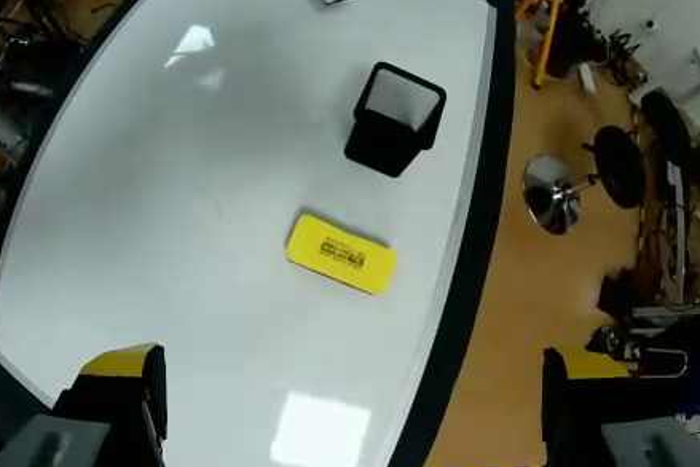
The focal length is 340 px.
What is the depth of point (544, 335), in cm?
121.6
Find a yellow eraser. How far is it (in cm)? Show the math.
Position in the image: (322, 247)
Opposite edges: (291, 234), (391, 275)
Apparent size = sqrt((391 - 291)^2 + (275 - 234)^2) = 108 px
Physical size: about 11.0 cm
Distance = focal length * physical size / apparent size = 340 * 11.0 / 108 = 34.6 cm
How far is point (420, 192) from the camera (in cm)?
39.7
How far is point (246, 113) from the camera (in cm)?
38.4
